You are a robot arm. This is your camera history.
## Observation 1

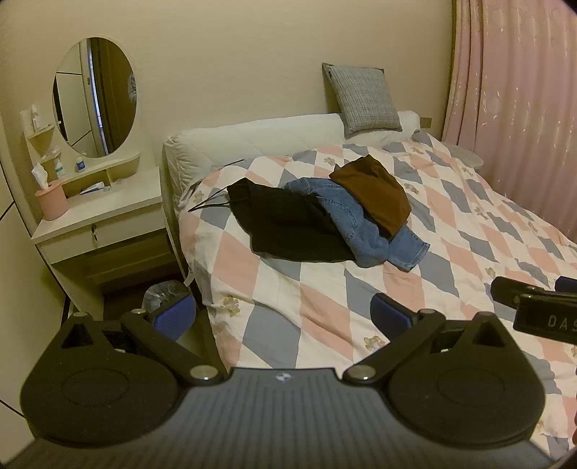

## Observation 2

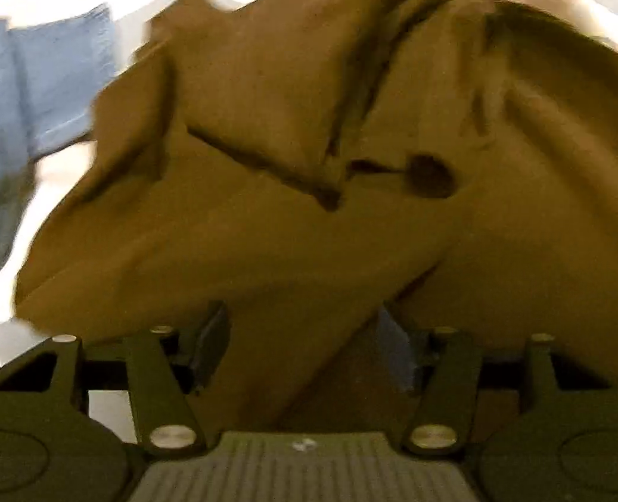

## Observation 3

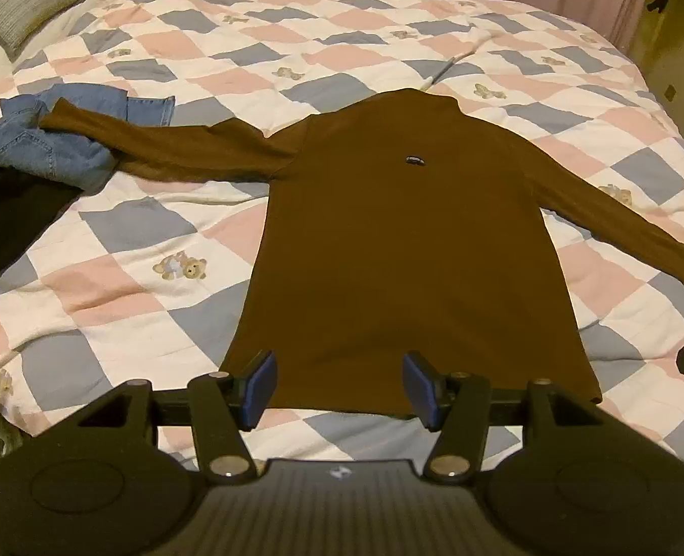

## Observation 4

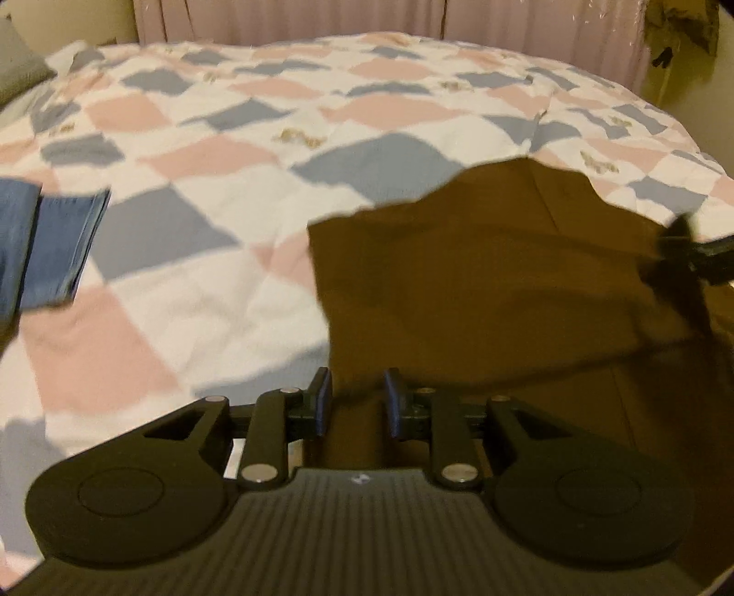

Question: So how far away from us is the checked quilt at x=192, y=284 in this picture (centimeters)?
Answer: Around 24.5 centimetres.

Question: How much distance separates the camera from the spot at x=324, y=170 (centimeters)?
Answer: Around 33.6 centimetres.

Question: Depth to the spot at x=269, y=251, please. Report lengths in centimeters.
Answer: Around 26.8 centimetres.

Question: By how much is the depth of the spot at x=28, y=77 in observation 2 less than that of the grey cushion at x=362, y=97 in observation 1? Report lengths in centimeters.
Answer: 91.4 centimetres.

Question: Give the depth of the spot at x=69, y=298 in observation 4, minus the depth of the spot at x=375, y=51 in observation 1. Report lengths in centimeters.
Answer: -106.0 centimetres.

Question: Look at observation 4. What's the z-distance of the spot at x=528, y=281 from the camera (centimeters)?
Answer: Around 22.7 centimetres.

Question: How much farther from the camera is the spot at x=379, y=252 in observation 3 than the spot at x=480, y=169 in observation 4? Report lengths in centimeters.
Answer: 17.0 centimetres.

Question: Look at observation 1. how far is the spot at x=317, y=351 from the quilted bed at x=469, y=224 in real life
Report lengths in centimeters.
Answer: Around 79.6 centimetres.

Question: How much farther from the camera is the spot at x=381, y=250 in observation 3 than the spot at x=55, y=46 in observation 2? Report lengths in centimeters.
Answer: 15.5 centimetres.

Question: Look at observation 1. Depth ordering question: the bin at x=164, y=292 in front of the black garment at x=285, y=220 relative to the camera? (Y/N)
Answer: N.

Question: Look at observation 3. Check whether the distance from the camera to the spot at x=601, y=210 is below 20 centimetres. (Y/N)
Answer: N.

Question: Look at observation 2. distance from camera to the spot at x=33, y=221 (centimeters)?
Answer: Around 28.7 centimetres.

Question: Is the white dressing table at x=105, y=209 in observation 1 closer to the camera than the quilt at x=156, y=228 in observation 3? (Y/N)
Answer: N.

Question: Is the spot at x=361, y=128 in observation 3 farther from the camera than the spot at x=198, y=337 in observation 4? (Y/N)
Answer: Y.

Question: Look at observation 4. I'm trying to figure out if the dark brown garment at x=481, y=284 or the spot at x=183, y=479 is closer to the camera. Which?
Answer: The spot at x=183, y=479.

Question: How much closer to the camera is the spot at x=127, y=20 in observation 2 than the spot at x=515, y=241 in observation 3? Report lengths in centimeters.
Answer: 14.1 centimetres.

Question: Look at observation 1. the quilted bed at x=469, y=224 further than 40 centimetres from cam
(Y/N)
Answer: Y.

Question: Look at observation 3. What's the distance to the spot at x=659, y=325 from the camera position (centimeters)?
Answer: Around 44.9 centimetres.

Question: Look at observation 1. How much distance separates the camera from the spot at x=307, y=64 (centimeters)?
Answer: Around 117.8 centimetres.

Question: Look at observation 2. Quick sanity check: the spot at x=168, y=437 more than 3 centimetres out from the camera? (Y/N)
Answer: Y.

